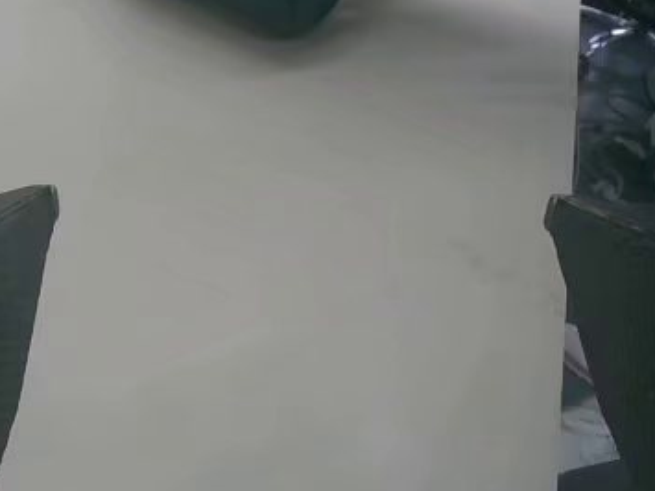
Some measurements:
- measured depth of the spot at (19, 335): 8.5 cm
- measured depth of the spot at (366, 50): 34.5 cm
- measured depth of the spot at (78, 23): 29.8 cm
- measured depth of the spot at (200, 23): 32.4 cm
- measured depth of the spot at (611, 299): 9.0 cm
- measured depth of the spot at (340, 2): 38.0 cm
